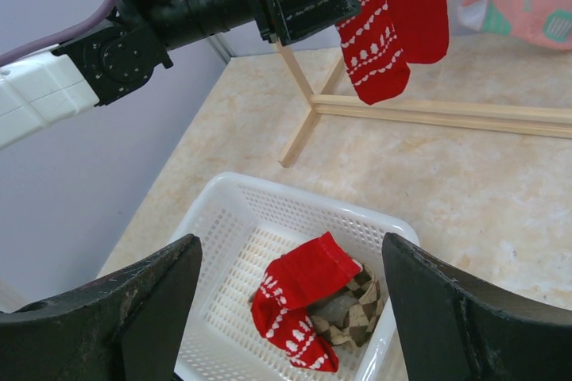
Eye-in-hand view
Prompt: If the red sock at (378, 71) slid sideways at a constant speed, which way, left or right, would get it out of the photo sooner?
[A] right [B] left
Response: A

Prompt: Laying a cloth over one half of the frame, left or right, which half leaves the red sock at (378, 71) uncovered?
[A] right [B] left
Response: B

